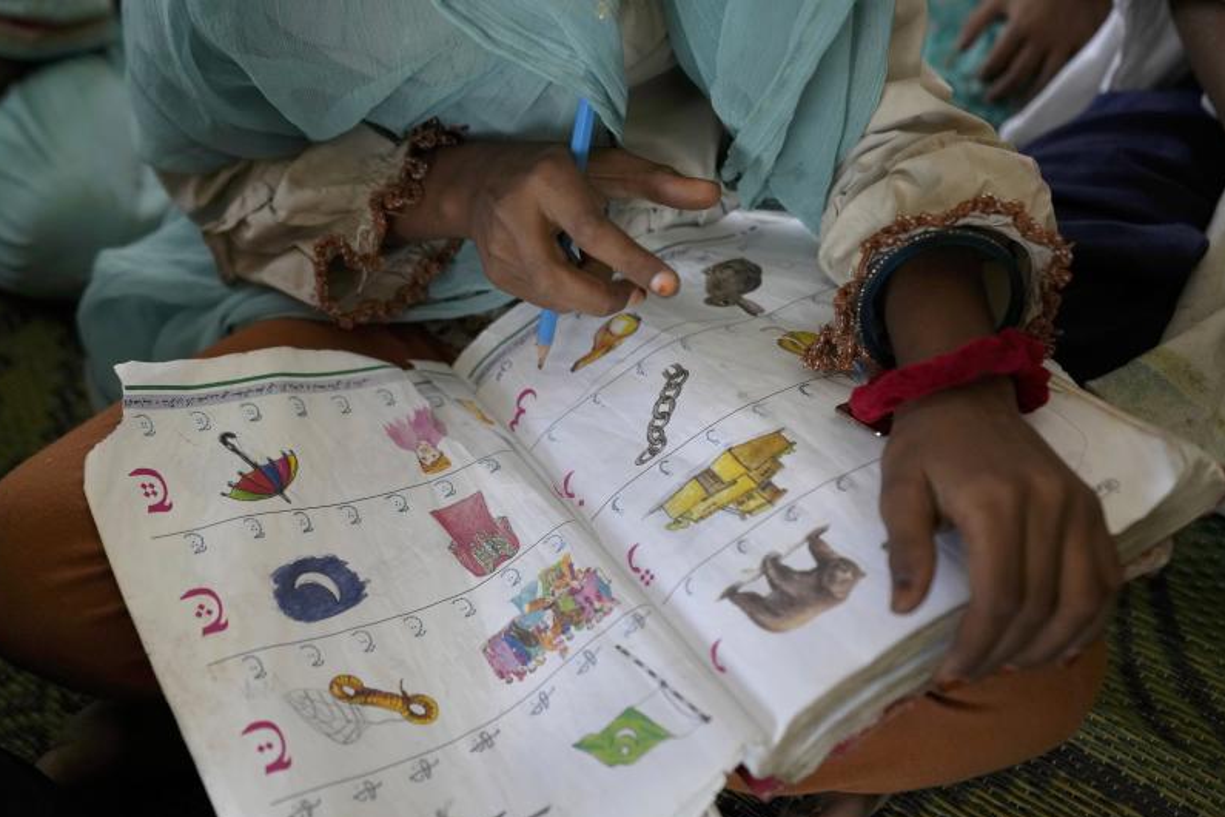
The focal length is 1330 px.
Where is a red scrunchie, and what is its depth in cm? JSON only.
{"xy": [956, 373], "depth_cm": 51.2}
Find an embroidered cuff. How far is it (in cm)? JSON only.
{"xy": [929, 233], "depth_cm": 55.6}
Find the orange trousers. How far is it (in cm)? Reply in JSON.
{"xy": [105, 651], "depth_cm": 59.6}
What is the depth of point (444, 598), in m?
0.559
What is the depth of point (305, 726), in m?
0.509
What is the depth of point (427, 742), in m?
0.519
